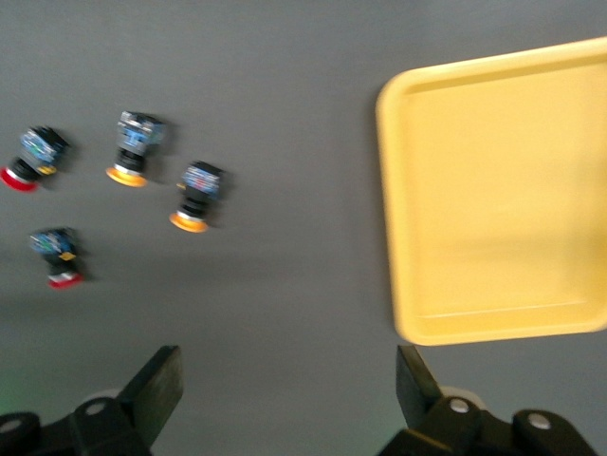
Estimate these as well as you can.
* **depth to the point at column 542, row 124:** 388 mm.
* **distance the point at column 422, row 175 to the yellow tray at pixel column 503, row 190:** 95 mm.
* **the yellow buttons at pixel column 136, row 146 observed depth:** 399 mm.
